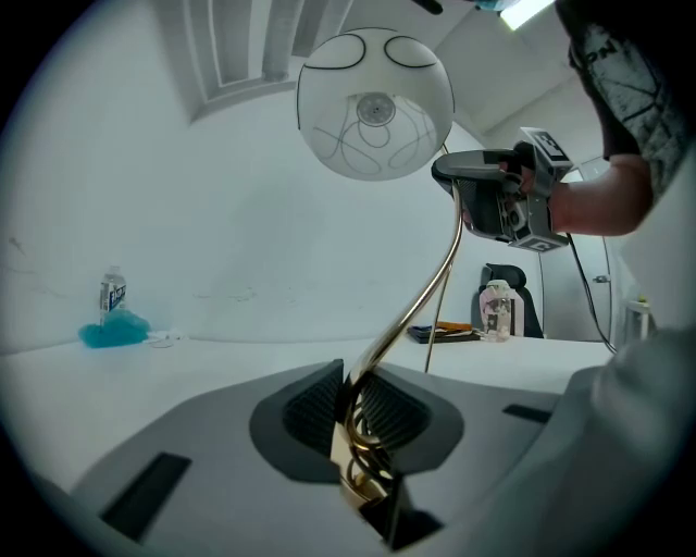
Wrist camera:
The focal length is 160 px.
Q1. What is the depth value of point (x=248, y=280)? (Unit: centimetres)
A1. Around 41.4 centimetres.

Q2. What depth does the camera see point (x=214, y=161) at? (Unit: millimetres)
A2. Around 394 millimetres.

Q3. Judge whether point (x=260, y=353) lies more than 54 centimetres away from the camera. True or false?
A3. False.

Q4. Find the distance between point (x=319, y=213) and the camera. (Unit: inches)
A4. Around 19.6 inches.

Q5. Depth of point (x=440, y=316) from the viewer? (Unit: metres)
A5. Around 0.638 metres.

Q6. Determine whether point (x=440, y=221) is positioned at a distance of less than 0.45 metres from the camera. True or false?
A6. False.

